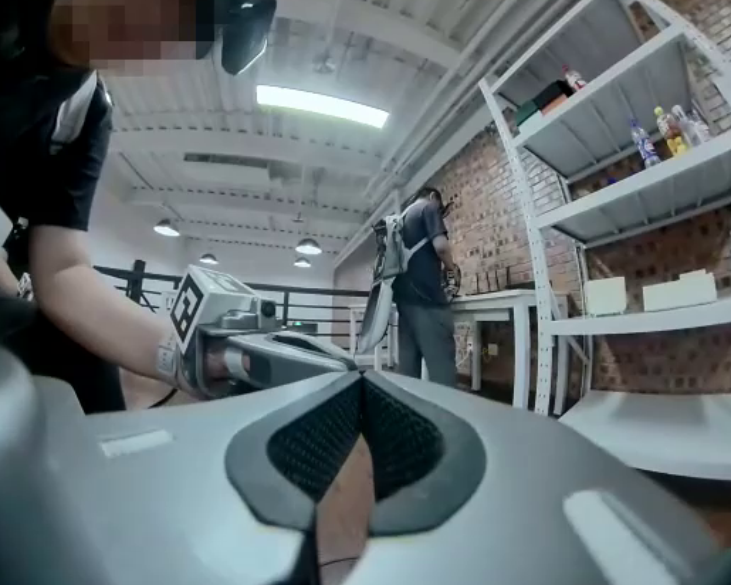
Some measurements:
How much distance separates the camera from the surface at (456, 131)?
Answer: 1836 mm
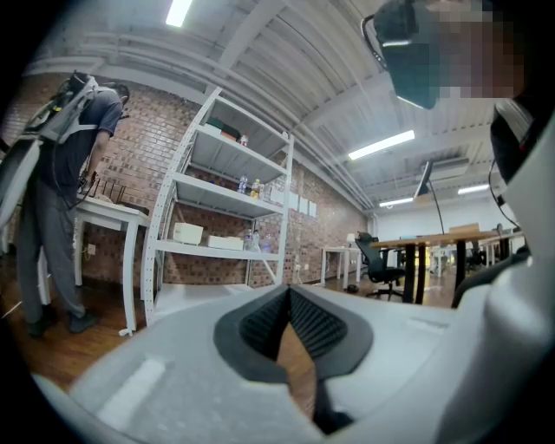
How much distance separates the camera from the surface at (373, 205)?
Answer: 4386 mm
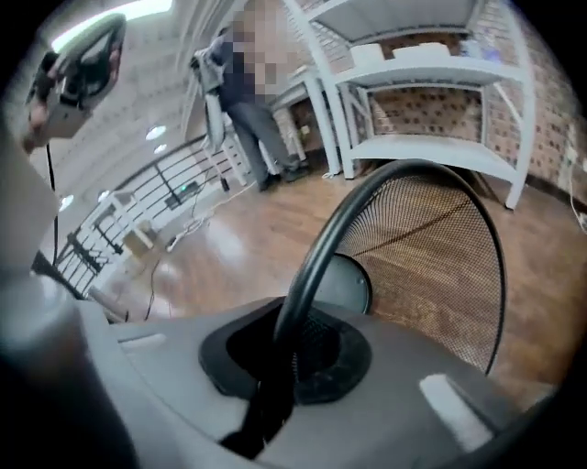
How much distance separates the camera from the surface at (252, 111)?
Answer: 748 mm
